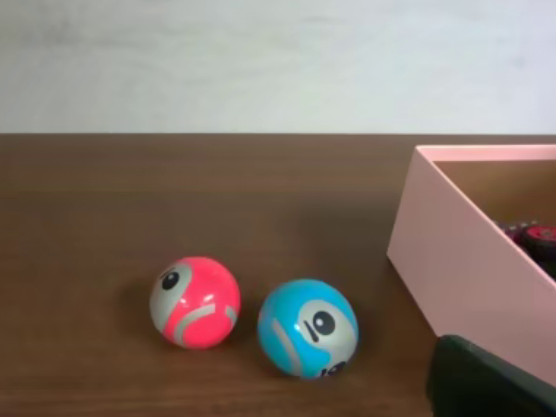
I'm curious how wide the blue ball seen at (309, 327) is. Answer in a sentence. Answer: That'd be about 5.7 centimetres.
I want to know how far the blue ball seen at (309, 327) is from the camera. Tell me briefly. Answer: Approximately 26.7 centimetres.
